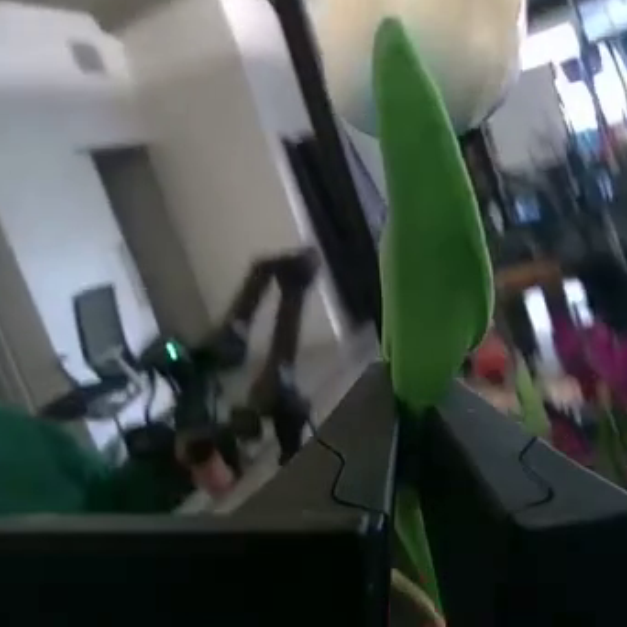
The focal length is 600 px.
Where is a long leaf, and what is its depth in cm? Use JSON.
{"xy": [429, 226], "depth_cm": 8.7}
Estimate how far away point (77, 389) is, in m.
3.787
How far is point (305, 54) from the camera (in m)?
0.831
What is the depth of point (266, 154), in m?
4.540
